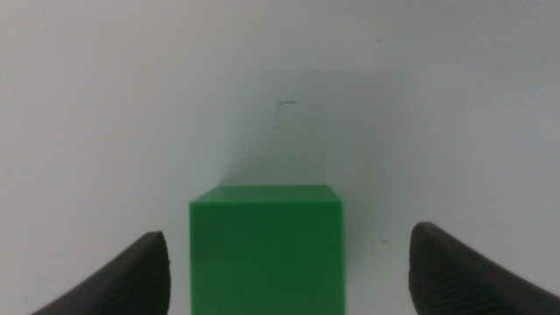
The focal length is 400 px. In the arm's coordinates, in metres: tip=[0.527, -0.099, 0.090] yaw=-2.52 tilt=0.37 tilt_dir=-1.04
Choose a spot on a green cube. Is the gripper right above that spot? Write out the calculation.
Green cube: pixel (265, 247)
Where the gripper would land: (289, 247)
Offset right in the picture ≈ -0.009 m
Offset up in the picture ≈ 0.000 m
Picture right, in the arm's axes = (cos(yaw), sin(yaw)) = (cos(-2.52), sin(-2.52)) = (-0.813, -0.582)
Picture up, in the arm's axes = (-sin(yaw), cos(yaw)) = (0.582, -0.813)
Move = offset right · picture right + offset up · picture up = -0.009 · (-0.813, -0.582) + 0.000 · (0.582, -0.813) = (0.007, 0.005) m
Goal = tip + move = (0.527, -0.099) + (0.007, 0.005) = (0.534, -0.094) m
Length of the move = √(0.007² + 0.005²) = 0.009 m
Lined up (within 0.02 m)? 0.009 < 0.02, so yes
